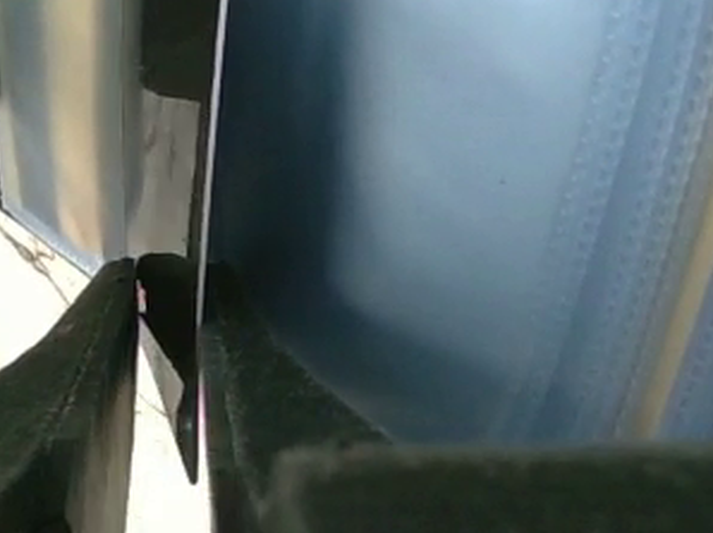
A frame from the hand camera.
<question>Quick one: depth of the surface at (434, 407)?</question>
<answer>0.118 m</answer>
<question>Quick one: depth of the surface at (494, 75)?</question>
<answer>0.095 m</answer>
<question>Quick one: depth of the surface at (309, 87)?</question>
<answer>0.113 m</answer>
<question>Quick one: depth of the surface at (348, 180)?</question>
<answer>0.114 m</answer>
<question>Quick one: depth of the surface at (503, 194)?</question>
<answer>0.100 m</answer>
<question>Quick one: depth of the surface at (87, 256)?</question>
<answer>0.166 m</answer>
